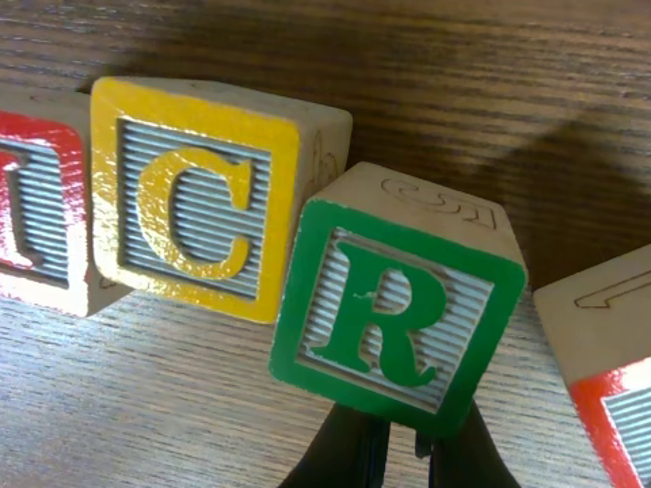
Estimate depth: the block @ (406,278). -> It's roughly 0.060 meters from the lens.
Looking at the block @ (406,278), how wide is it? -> Maybe 0.030 meters.
